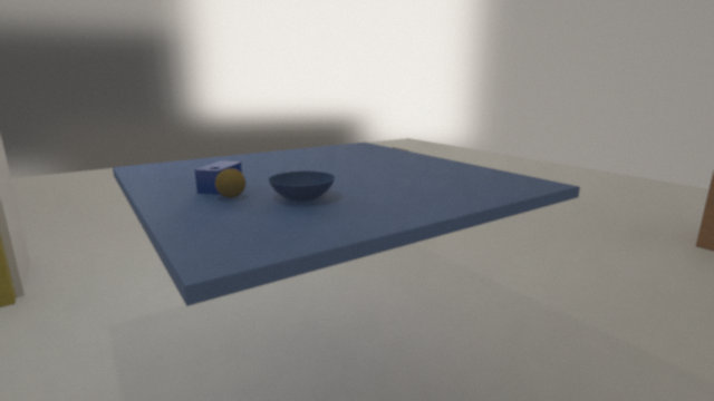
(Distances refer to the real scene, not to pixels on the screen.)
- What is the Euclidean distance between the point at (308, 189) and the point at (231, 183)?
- 6.9 inches
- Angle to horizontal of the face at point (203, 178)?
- 90°
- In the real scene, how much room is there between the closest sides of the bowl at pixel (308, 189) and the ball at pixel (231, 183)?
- 2.1 inches
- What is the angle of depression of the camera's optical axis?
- 16°
